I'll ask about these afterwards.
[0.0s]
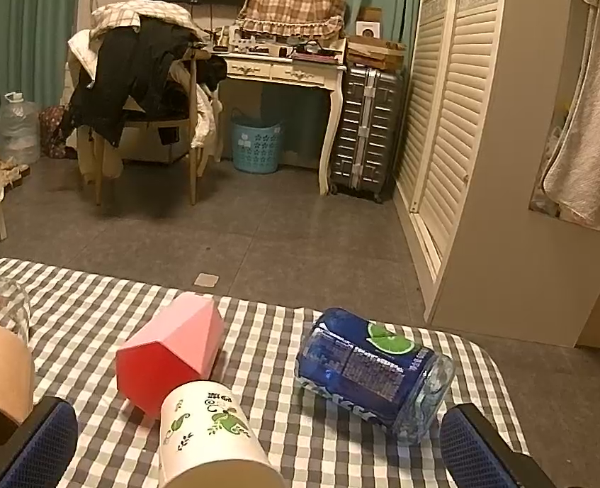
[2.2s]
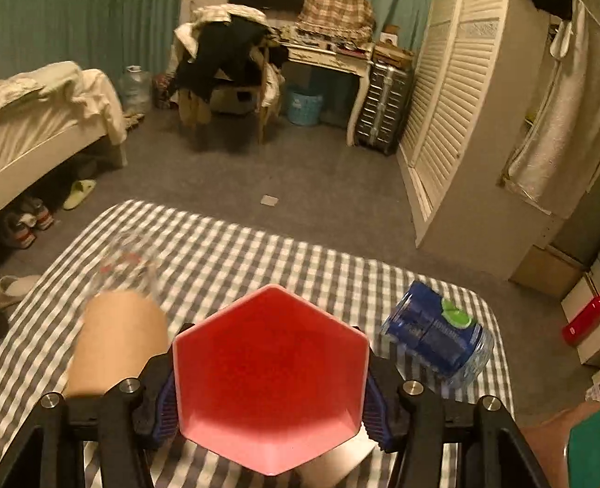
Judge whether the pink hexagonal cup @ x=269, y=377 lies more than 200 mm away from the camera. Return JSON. {"result": false}
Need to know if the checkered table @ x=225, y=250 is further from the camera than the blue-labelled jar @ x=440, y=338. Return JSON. {"result": true}
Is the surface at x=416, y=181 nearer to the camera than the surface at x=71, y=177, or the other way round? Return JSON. {"result": "surface at x=71, y=177"}
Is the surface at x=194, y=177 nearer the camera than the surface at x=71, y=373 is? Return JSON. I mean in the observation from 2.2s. {"result": false}
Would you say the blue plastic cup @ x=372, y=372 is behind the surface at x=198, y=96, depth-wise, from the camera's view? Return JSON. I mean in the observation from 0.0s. {"result": false}
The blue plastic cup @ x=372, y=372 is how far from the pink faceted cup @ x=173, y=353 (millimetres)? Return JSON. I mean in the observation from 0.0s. {"result_mm": 134}
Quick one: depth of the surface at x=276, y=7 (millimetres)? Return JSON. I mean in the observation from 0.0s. {"result_mm": 2249}
